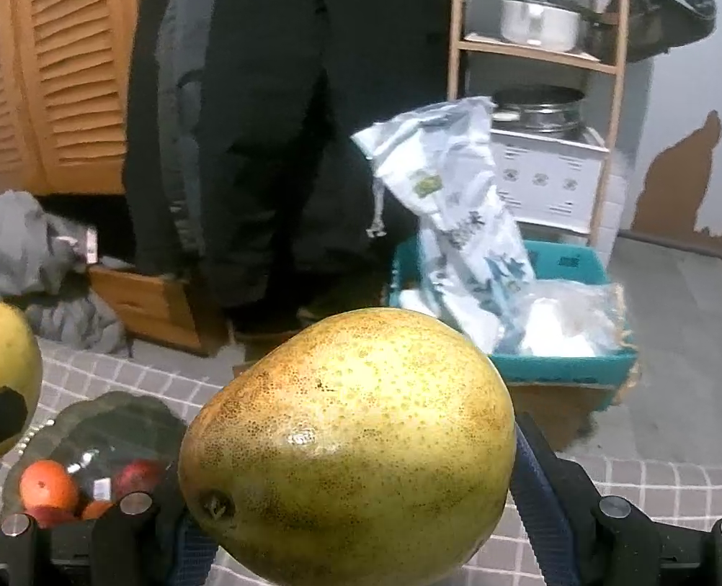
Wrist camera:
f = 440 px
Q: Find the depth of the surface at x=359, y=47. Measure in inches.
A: The surface at x=359, y=47 sits about 21.7 inches away.
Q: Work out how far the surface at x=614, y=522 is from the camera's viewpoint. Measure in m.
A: About 0.065 meters.
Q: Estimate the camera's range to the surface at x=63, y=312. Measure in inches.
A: About 34.3 inches.
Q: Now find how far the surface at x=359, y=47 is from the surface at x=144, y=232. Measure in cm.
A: Looks like 47.0 centimeters.
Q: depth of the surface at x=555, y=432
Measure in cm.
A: About 62.3 centimeters.
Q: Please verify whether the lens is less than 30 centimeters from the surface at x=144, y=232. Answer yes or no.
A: no
